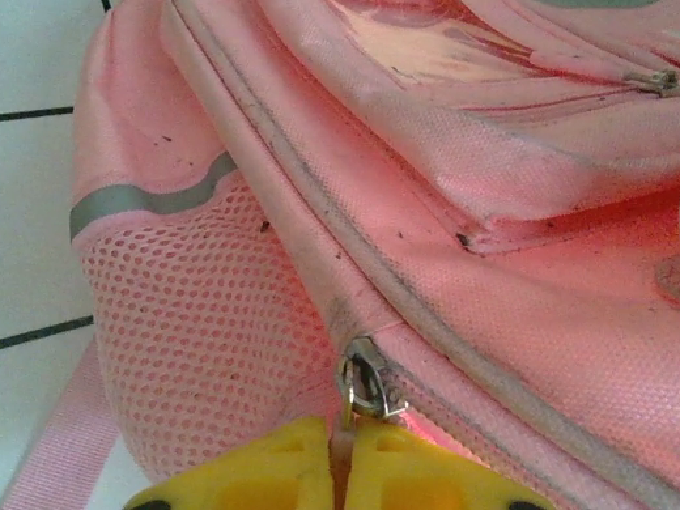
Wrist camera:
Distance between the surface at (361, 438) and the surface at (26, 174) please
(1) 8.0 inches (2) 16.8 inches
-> 1
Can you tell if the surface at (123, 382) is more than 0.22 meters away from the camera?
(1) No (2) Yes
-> 1
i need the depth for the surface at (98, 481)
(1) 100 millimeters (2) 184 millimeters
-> 2
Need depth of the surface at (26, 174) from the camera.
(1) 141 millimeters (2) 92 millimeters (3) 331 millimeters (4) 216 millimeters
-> 4
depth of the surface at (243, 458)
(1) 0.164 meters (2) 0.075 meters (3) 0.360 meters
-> 2
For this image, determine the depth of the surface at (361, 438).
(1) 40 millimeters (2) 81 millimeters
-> 2
